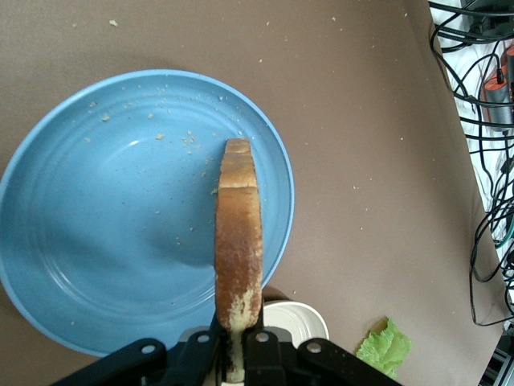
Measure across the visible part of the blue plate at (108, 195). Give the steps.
Physical span ≈ 19.2 cm
Edge pixels: (6, 290), (274, 128)
Span in the image = √((274 − 6)² + (290 − 128)²) = 313 px
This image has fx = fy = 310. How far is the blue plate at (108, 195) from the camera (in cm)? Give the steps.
Distance = focal length × physical span / span in the image = 310 × 19.2 / 313 = 19.0 cm
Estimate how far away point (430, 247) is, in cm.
51.0
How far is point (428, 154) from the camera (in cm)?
43.6
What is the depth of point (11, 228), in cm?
16.5
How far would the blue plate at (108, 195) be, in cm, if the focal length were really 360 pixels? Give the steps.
Distance = focal length × physical span / span in the image = 360 × 19.2 / 313 = 22.1 cm
